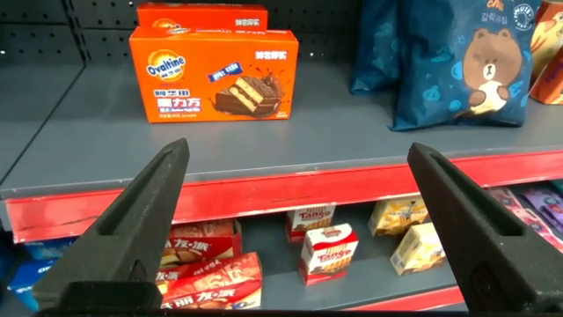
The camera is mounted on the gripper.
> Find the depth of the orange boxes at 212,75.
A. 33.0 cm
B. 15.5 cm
A. 33.0 cm
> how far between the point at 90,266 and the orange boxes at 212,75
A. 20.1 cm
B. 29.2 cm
B. 29.2 cm
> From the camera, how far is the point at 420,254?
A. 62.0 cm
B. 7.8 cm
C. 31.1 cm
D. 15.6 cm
A. 62.0 cm
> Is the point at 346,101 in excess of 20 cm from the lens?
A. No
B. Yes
B. Yes
